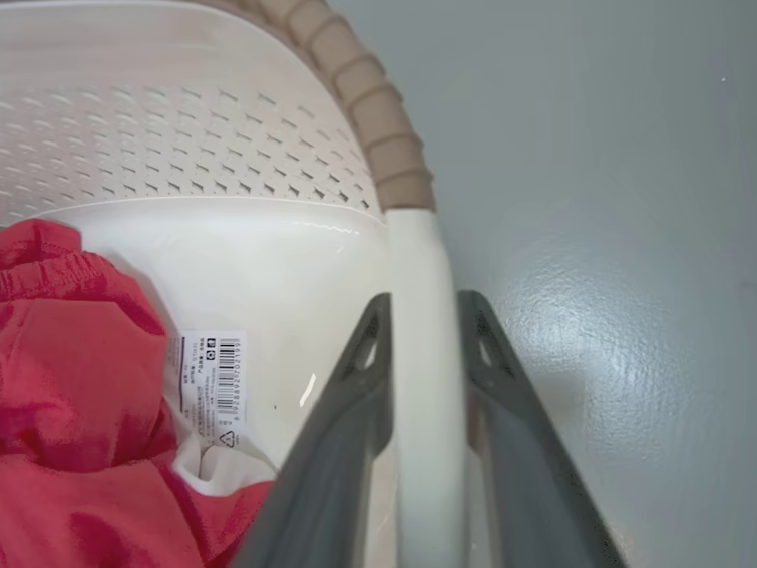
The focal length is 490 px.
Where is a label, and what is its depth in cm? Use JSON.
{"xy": [205, 355], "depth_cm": 22.4}
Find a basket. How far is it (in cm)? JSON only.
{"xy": [111, 84], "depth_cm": 16.0}
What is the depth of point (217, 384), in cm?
22.1
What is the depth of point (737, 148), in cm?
20.9
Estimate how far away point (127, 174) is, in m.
0.210
